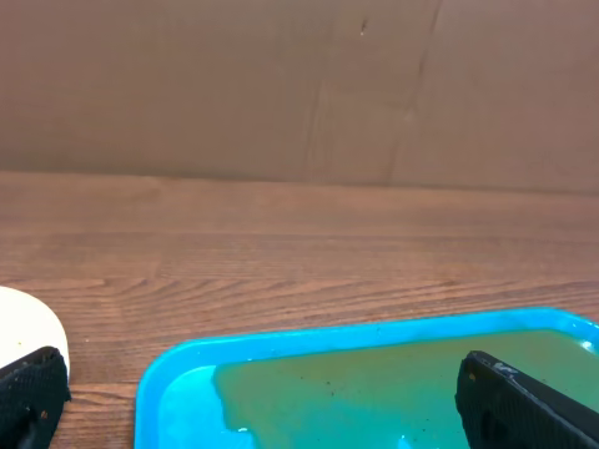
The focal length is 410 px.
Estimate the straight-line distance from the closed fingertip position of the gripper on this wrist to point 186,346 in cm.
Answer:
21.8

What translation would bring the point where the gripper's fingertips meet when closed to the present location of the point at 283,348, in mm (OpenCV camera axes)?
(-3, 64, 226)

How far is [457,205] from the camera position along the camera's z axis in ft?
2.133

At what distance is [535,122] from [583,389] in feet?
1.553

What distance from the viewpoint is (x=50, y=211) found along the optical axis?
46.2 cm

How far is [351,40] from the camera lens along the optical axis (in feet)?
1.807

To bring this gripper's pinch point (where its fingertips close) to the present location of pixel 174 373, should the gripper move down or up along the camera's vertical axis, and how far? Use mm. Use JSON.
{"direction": "down", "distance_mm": 73}

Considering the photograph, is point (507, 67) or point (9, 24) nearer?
point (9, 24)

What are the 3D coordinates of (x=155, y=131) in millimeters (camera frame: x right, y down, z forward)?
(-206, -133, 563)

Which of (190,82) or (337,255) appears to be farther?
(190,82)

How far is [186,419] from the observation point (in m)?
0.257

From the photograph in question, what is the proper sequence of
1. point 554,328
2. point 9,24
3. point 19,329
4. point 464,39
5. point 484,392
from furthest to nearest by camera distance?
point 464,39 → point 9,24 → point 554,328 → point 19,329 → point 484,392

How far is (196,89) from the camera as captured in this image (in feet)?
1.784

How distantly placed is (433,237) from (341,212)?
4.88 inches

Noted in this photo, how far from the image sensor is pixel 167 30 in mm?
499

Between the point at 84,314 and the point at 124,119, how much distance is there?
1.051 ft

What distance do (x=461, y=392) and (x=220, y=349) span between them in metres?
0.232

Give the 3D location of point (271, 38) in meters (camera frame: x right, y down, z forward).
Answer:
(-0.038, -0.244, 0.528)

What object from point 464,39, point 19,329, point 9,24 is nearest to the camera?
point 19,329

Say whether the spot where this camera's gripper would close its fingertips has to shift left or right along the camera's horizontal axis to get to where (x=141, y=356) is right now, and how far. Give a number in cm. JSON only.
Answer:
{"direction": "left", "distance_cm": 11.1}

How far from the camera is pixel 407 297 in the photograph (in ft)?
1.378

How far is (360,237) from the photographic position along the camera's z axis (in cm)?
51.4

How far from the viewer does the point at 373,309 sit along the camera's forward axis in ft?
1.290

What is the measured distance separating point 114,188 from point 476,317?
0.464 metres

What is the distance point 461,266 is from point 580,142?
0.408 metres

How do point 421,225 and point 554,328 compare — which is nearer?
point 554,328

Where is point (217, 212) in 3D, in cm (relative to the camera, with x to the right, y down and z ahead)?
(-10.7, -1.5, 52.2)
